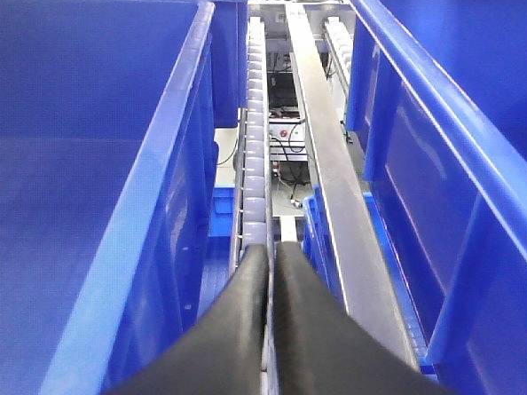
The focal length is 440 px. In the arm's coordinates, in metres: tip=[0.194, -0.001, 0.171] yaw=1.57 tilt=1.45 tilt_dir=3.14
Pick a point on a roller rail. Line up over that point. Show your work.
Roller rail: pixel (255, 146)
Spot straight below the gripper: (274, 302)
Gap right in the image ≈ -0.013 m
Gap up in the image ≈ 0.381 m
Image right, in the arm's axes = (cos(yaw), sin(yaw)) = (cos(1.57), sin(1.57)) = (0.001, 1.000)
Image up, in the arm's axes = (-sin(yaw), cos(yaw)) = (-1.000, 0.001)
Move = gap right × image right + gap up × image up = -0.013 × (0.001, 1.000) + 0.381 × (-1.000, 0.001) = (-0.381, -0.013) m
Goal = tip + move = (0.194, -0.001) + (-0.381, -0.013) = (-0.187, -0.014) m
Length of the move = √((-0.381)² + (-0.013)²) = 0.381 m
Already lined up (within 0.02 m)? 0.381 ≥ 0.02, so no
